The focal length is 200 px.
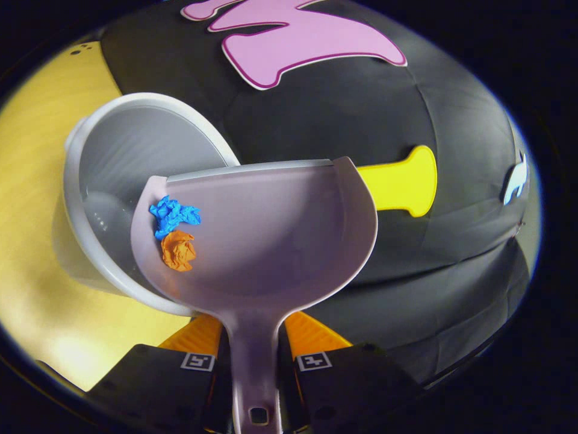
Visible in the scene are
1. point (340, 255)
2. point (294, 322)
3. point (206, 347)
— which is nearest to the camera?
point (206, 347)

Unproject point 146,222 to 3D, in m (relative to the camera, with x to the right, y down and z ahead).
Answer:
(-0.123, 0.005, 0.133)

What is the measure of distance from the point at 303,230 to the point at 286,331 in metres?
0.100

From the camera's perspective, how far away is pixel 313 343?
8.2cm

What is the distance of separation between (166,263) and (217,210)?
0.232ft

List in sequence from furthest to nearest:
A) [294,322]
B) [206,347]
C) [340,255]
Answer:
[340,255] → [294,322] → [206,347]

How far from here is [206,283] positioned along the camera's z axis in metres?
0.143

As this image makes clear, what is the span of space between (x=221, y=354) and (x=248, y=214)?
128mm

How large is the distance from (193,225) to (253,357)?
0.443 ft

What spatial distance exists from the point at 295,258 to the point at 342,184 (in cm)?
9.1

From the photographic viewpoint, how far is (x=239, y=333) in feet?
0.304

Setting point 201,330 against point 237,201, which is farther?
point 237,201

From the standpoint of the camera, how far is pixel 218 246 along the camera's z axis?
158 millimetres

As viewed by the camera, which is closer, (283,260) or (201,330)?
(201,330)

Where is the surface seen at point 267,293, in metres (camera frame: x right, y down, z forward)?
(-0.015, 0.069, 0.142)

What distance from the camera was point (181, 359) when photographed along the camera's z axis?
2.04 inches

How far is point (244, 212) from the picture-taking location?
0.168 m

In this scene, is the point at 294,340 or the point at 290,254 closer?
the point at 294,340

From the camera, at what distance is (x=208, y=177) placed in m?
0.169

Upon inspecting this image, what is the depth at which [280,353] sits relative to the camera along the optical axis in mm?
73

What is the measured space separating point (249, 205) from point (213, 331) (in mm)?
121

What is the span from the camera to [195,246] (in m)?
0.155

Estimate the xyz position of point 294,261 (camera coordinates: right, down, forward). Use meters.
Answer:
(0.006, 0.043, 0.161)
